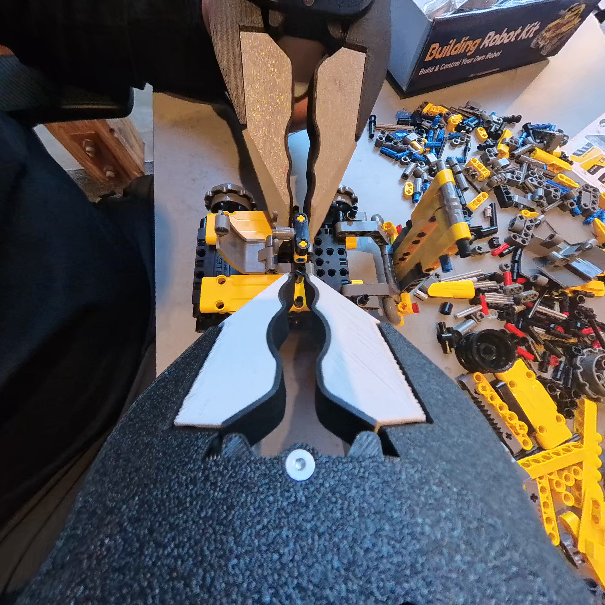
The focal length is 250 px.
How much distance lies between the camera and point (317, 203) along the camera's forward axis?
0.148m

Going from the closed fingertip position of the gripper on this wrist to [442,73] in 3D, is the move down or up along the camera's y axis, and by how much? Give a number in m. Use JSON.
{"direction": "up", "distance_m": 0.225}

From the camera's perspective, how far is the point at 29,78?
0.888 ft

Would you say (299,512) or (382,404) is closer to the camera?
(299,512)

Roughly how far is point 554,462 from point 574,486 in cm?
2.7

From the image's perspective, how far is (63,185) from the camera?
0.231 metres

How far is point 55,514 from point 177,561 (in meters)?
0.285

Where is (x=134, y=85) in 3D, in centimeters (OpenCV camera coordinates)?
(-17.1, -22.1, 25.9)

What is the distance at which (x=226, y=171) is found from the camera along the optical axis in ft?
0.768

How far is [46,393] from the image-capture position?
183 millimetres

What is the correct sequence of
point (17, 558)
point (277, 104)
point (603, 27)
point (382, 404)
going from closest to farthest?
point (382, 404) < point (277, 104) < point (17, 558) < point (603, 27)

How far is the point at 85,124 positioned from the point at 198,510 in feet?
3.866

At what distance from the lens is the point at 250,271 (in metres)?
0.160

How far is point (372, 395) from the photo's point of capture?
0.232 feet

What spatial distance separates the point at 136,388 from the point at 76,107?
30.6cm

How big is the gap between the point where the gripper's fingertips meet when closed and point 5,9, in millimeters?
323

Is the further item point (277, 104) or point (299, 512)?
point (277, 104)

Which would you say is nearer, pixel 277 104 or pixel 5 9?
pixel 277 104

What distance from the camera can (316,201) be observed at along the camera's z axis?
147 millimetres

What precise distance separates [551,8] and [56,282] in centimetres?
50.9

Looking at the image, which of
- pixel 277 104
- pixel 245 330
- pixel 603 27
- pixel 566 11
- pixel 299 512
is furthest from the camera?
pixel 603 27

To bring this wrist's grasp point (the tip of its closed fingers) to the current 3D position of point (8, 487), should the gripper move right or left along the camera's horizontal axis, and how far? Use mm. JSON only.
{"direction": "left", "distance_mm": 213}

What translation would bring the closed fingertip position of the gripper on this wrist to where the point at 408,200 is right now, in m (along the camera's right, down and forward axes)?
(0.099, -0.081, 0.084)

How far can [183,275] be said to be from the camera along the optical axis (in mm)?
201

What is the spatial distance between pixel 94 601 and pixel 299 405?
14.6cm

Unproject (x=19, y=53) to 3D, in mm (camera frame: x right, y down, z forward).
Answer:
(-262, -230, 235)

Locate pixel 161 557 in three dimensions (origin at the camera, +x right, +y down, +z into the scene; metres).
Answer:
(-0.022, 0.040, 0.040)
